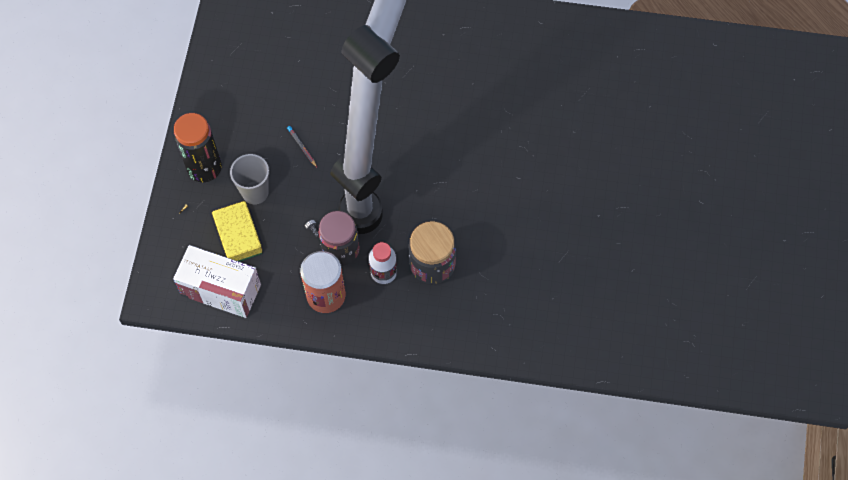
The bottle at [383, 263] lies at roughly 2.37 m from the camera.
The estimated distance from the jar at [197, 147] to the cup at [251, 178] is 0.14 m.
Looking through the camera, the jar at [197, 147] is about 2.40 m away.
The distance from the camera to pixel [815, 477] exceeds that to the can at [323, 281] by 0.87 m.
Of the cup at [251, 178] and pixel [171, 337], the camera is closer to the cup at [251, 178].
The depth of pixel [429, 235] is 2.37 m.
